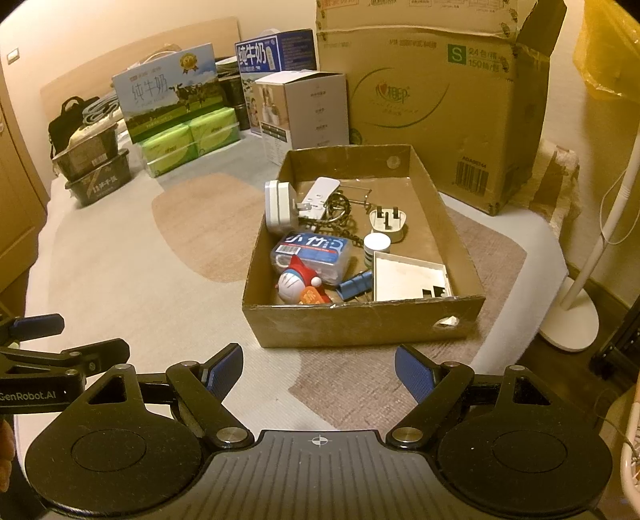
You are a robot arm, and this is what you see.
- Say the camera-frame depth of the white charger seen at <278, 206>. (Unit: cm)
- Roughly 33.4 cm.
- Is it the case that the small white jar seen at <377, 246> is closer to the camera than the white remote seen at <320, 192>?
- yes
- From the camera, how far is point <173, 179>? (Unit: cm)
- Somewhere near 61.1 cm.
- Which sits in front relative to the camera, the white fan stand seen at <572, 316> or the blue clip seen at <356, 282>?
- The blue clip is in front.
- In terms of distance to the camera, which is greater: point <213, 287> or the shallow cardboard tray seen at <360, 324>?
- Point <213, 287> is the farther one.
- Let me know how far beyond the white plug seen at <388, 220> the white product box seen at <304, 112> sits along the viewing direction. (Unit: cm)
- That's about 8.9 cm.
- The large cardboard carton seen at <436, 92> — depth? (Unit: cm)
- Somewhere near 35.4 cm.
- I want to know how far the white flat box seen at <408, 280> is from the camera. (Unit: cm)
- Close to 31.5 cm.
